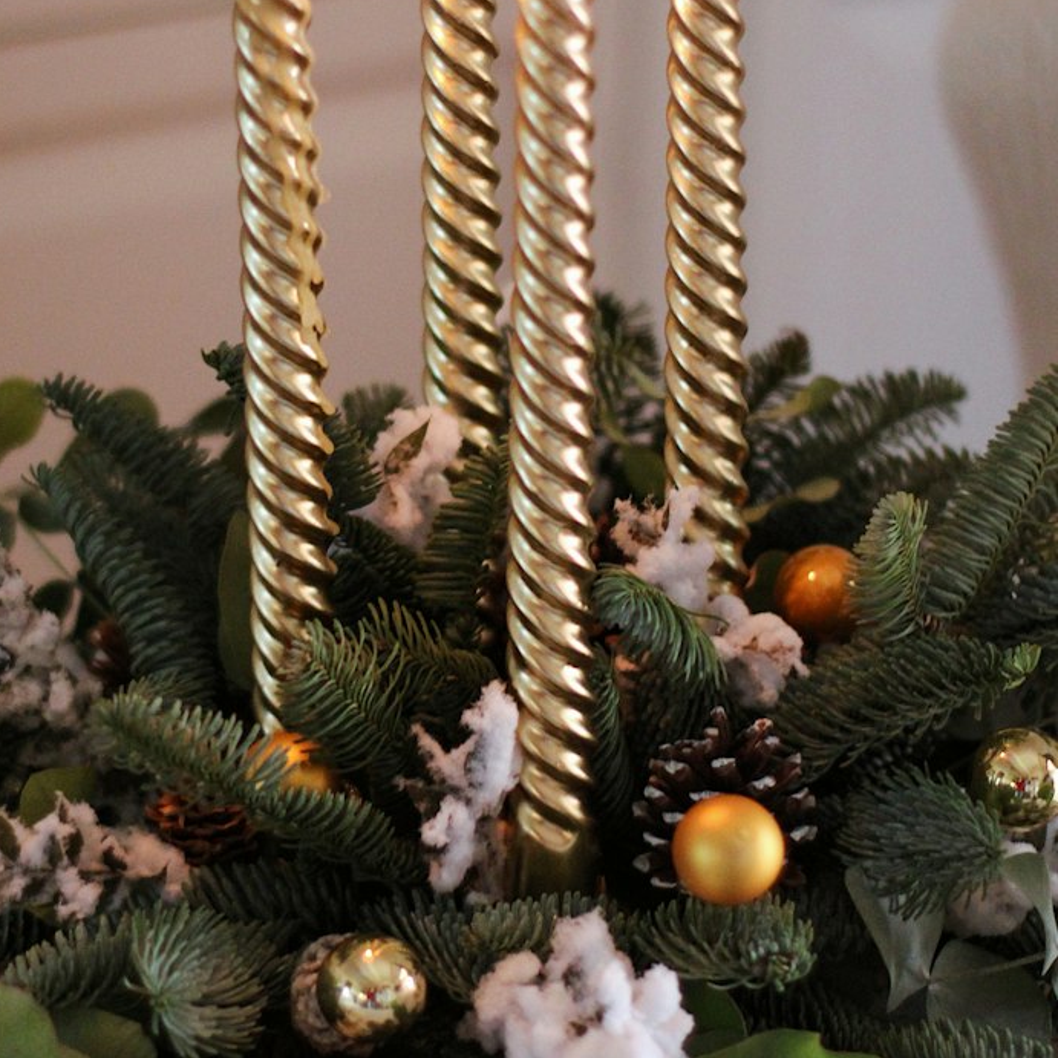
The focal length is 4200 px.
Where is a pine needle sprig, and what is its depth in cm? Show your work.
Position in the image: (893, 695)
Endpoints: (773, 728), (1035, 651)
Size in pixels = √((1035 − 773)² + (728 − 651)²) = 273 px
Physical size ≈ 6.7 cm
Depth = focal length × physical size / size in pixels = 4200 × 6.7 / 273 = 103.1 cm
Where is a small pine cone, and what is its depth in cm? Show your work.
Position in the image: (723, 775)
Endpoints: (634, 810), (801, 773)
Size in pixels = √((801 − 634)² + (810 − 773)²) = 171 px
Physical size ≈ 4.1 cm
Depth = focal length × physical size / size in pixels = 4200 × 4.1 / 171 = 100.7 cm
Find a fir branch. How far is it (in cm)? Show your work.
Position in the image: (253, 784)
Endpoints: (101, 702), (420, 871)
Size in pixels = √((420 − 101)² + (871 − 702)²) = 361 px
Physical size ≈ 8.6 cm
Depth = focal length × physical size / size in pixels = 4200 × 8.6 / 361 = 100.1 cm
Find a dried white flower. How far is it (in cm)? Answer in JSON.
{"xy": [28, 865], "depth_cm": 102.0}
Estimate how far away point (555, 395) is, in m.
0.97
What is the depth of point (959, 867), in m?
0.99
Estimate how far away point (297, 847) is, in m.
1.03
